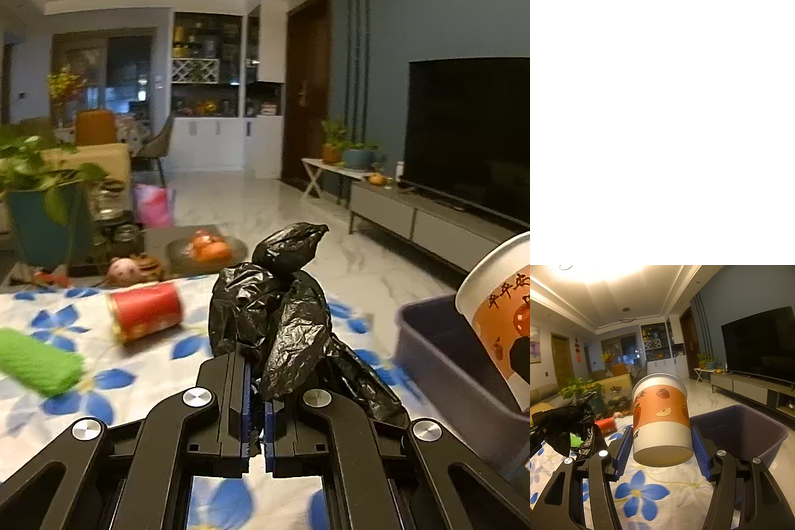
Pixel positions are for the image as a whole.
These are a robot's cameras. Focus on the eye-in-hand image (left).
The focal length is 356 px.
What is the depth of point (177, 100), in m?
4.597
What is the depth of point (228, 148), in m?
4.916
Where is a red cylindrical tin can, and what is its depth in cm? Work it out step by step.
Location: (146, 310)
Edges: (141, 285), (153, 336)
Span in the image = sqrt((153 - 141)**2 + (336 - 285)**2) = 52 px
True span ~ 6.0 cm
Depth = focal length * true span / span in the image = 356 * 6.0 / 52 = 41.1 cm
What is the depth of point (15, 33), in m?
3.216
